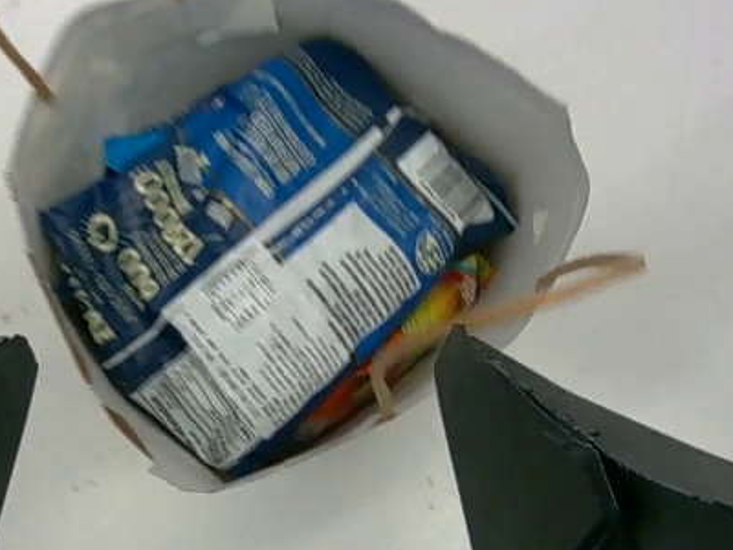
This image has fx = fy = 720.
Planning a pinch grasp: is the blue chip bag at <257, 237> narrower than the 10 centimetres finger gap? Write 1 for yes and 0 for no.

0

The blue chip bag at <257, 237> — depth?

About 11.8 inches

